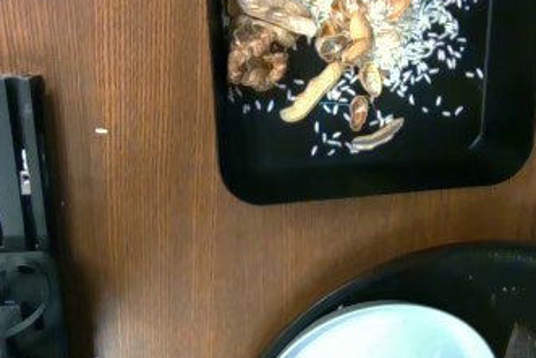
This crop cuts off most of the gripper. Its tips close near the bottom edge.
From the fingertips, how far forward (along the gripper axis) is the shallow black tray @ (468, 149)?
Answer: 0.246 meters.
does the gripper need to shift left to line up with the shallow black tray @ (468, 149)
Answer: Nope.
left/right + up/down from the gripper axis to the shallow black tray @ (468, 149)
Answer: Right 0.142 meters, down 0.071 meters.
